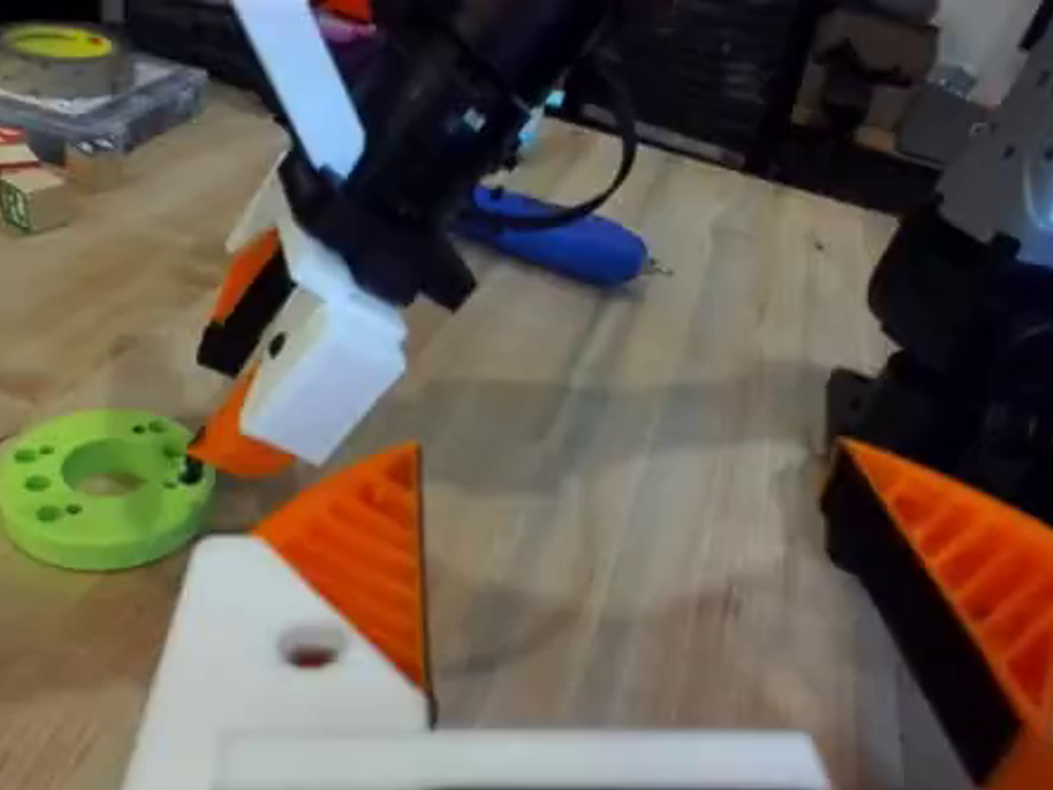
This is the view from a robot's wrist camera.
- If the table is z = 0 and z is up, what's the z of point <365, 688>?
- about 20.2cm
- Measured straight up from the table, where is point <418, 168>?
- about 17.2cm
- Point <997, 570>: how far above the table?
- about 21.8cm
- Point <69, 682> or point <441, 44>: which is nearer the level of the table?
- point <69, 682>
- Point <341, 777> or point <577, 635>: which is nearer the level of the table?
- point <577, 635>
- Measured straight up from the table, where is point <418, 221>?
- about 15.3cm
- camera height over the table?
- about 27.6cm
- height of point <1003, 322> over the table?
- about 12.3cm
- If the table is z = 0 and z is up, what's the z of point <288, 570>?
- about 19.8cm
